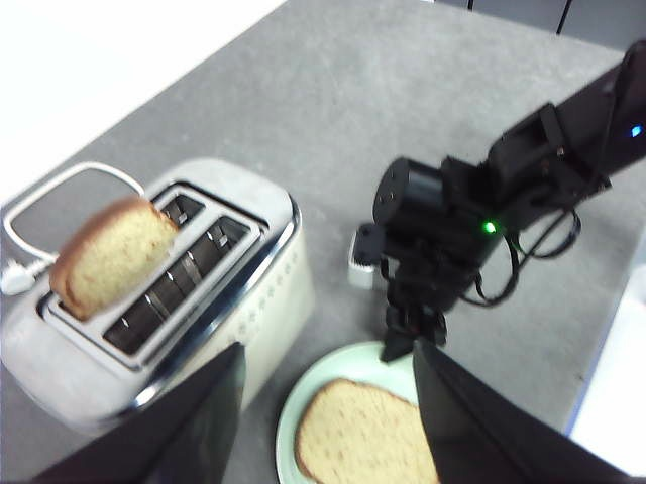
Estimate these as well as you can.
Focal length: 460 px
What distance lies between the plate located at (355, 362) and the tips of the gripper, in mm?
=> Roughly 405 millimeters.
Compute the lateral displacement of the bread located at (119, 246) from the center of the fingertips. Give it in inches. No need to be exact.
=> Left 7 inches.
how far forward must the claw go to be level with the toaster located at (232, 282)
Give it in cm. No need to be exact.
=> Roughly 23 centimeters.
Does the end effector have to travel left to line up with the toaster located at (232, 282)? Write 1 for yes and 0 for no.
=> 1
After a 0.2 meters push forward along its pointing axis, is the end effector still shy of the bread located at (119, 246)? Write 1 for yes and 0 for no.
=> 1
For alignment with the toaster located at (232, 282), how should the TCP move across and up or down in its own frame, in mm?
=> Left 80 millimeters / down 89 millimeters.
